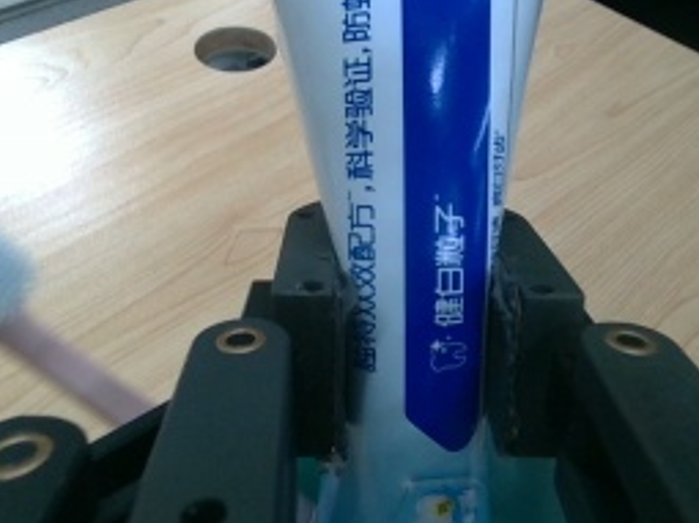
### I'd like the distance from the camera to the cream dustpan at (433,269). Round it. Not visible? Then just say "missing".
missing

### Do you see a toothpaste tube anywhere?
Yep

### what depth is the point at (242,214) at
Round it.
Along the camera's viewing axis, the point at (242,214) is 28 cm out.

### From this vantage point, how far off is the point at (401,261)? Round it.
Seen from the camera, the point at (401,261) lies at a depth of 8 cm.

